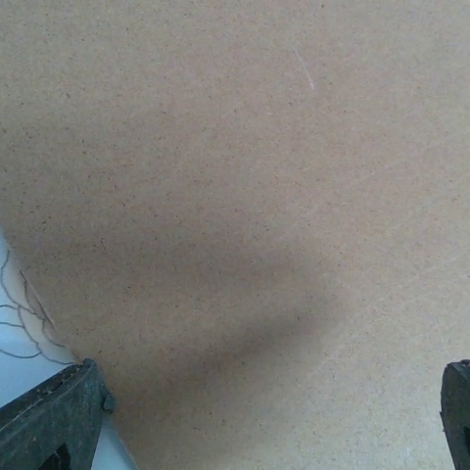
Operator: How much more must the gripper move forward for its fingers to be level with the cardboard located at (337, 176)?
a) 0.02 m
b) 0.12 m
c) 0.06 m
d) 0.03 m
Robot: c) 0.06 m
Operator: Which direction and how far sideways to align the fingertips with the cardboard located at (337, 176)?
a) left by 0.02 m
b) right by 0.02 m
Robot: b) right by 0.02 m
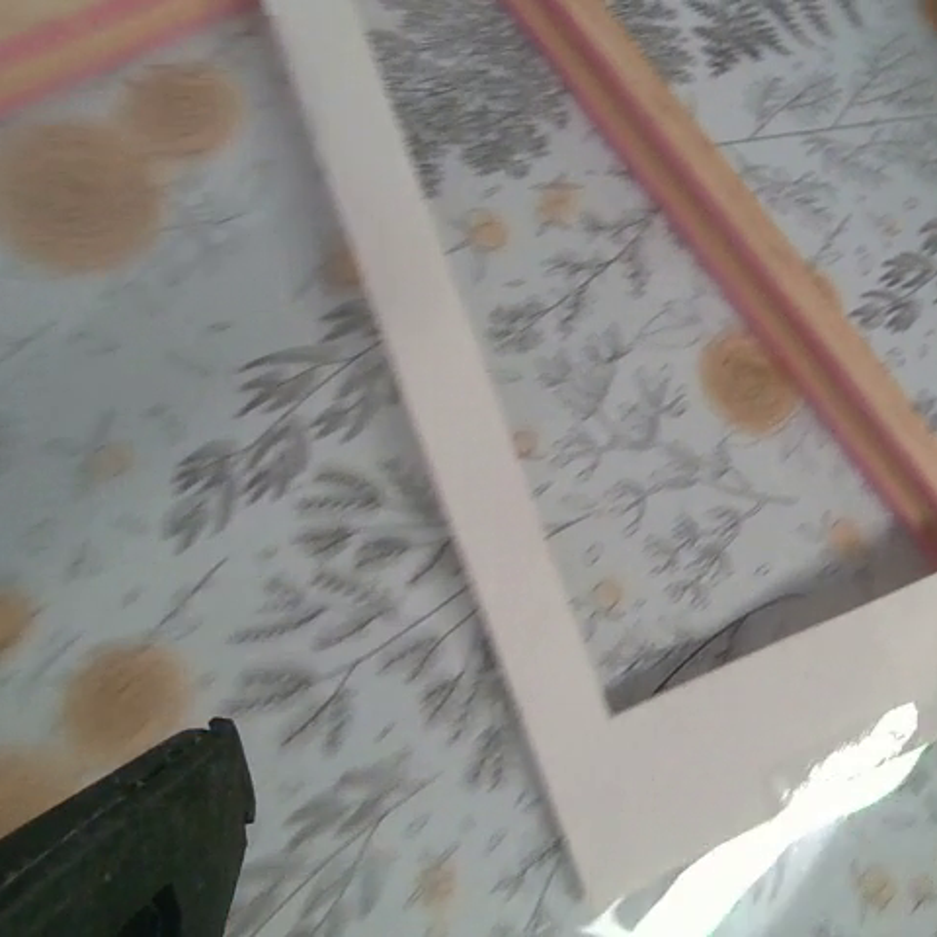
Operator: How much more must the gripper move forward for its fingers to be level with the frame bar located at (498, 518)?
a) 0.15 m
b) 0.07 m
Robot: a) 0.15 m
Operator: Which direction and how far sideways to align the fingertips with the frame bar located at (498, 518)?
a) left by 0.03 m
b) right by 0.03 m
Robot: a) left by 0.03 m
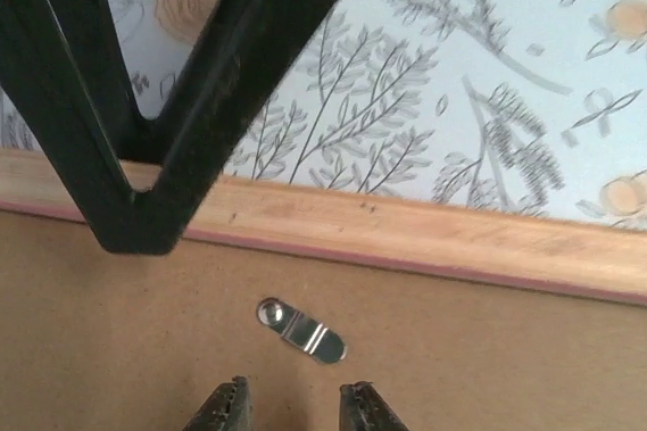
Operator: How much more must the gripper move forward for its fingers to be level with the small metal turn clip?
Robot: 0.03 m
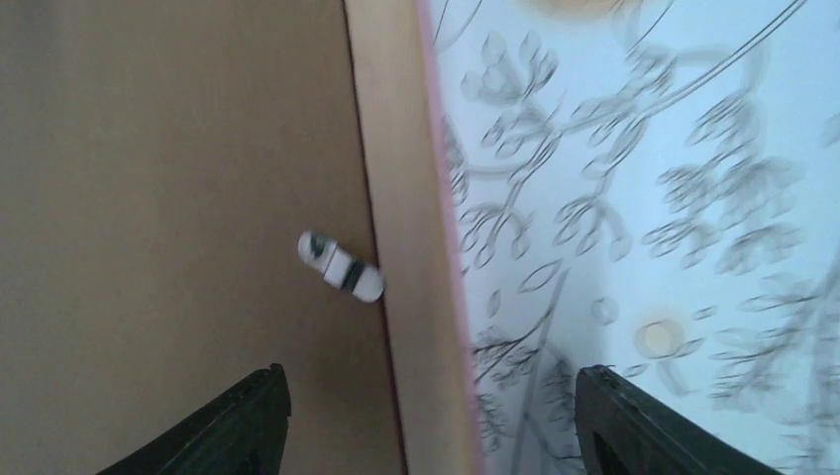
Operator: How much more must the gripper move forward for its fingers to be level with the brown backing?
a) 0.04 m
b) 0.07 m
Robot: a) 0.04 m
